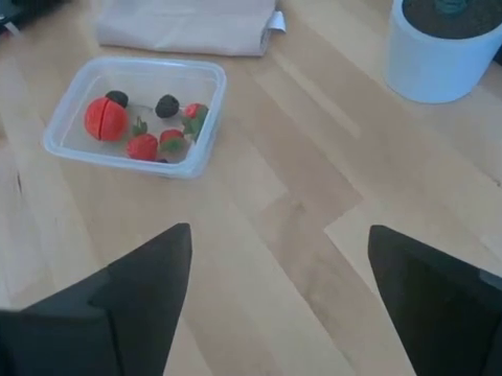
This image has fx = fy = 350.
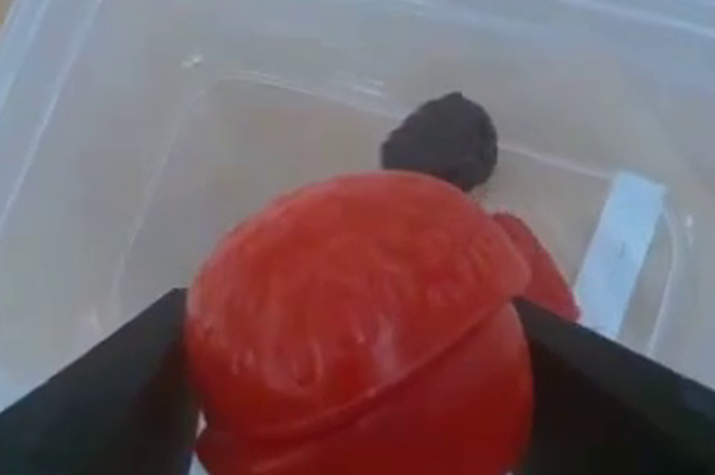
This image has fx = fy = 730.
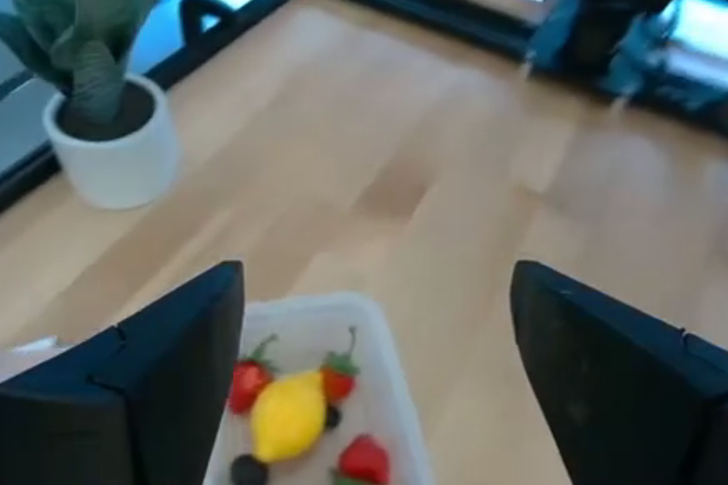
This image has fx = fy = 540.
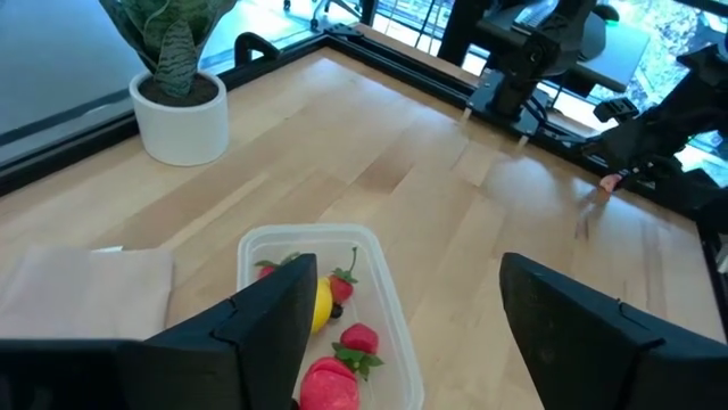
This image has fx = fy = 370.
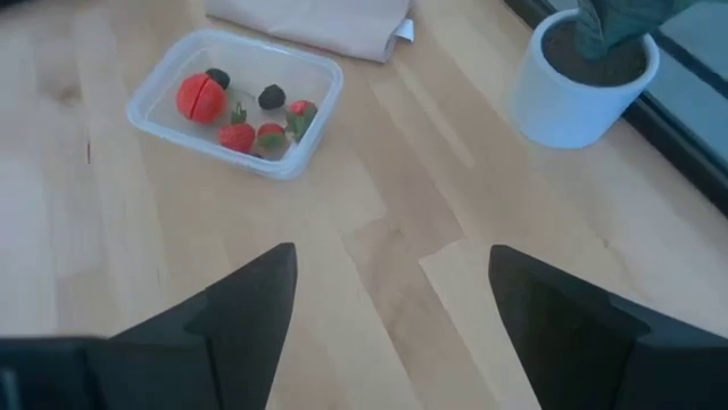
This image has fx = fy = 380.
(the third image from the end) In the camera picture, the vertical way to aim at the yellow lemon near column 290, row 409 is down.
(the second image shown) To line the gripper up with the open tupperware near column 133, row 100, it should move 0.051 m to the left and 0.017 m up.
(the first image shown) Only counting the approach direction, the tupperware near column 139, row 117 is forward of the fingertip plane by 0.267 m.
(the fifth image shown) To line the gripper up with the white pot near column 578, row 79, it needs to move 0.157 m to the right.
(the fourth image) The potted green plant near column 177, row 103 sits 0.394 m from the camera.
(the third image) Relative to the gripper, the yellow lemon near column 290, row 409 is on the left.
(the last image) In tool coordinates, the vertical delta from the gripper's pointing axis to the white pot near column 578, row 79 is 0.047 m up.
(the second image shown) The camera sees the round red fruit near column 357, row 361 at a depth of 0.077 m.
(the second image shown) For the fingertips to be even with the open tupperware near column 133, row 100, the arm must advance 0.087 m.
